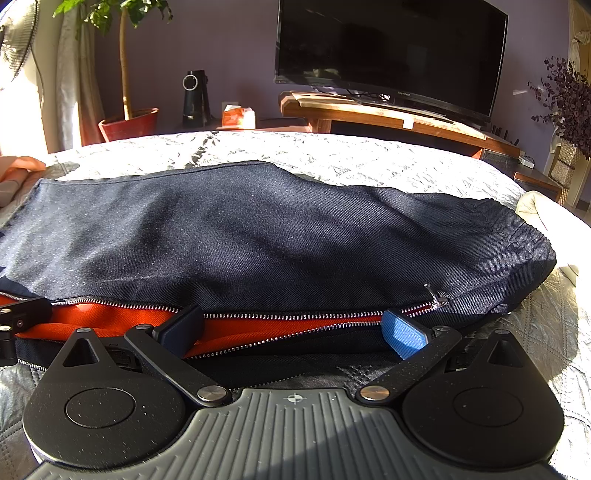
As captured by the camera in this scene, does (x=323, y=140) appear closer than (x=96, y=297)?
No

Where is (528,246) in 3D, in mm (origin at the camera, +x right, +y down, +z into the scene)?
(181, -1, 157)

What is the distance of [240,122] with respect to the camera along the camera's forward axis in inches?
38.26

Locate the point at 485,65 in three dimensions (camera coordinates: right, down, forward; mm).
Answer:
(878, -841, 825)

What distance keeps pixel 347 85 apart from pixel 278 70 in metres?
0.272

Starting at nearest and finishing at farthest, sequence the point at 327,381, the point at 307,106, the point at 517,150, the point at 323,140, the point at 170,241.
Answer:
the point at 327,381 < the point at 170,241 < the point at 323,140 < the point at 307,106 < the point at 517,150

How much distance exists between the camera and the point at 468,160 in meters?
0.499

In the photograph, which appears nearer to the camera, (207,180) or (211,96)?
(207,180)

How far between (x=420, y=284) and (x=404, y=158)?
0.330 m

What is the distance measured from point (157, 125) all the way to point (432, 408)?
127.4 cm

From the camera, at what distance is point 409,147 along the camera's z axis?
0.482 meters

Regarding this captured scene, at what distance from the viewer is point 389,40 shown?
2.618 ft

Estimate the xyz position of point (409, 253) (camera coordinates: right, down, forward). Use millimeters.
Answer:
(85, 4, 193)

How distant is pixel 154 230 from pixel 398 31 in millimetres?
1125

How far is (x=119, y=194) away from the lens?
0.838ft

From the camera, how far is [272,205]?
0.806ft

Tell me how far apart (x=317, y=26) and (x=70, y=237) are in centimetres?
101.7

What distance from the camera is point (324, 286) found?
169mm

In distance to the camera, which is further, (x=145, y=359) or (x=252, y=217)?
(x=252, y=217)

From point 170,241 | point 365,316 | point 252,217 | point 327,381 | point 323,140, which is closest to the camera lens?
point 327,381

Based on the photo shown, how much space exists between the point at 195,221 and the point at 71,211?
16.6cm

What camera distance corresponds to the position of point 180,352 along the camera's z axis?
4.01 inches

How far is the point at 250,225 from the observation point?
223 mm
